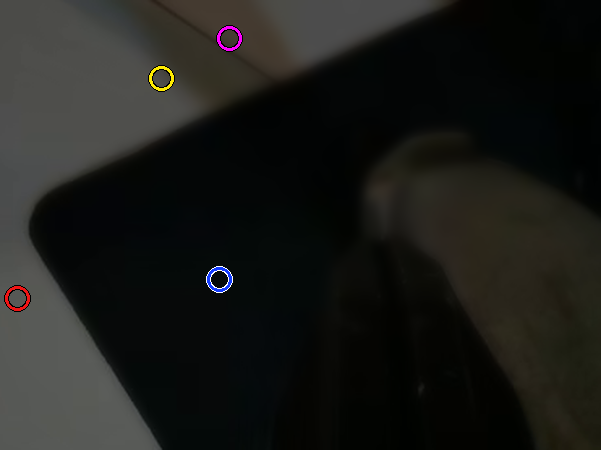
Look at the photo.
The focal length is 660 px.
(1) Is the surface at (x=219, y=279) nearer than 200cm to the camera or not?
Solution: yes
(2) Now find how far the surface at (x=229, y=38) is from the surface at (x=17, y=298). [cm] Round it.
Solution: 32cm
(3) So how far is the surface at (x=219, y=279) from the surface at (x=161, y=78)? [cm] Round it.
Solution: 20cm
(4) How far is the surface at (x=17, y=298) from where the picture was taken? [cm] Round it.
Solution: 65cm
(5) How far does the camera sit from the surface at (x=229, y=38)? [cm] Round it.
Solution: 61cm
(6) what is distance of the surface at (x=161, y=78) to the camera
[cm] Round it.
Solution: 61cm
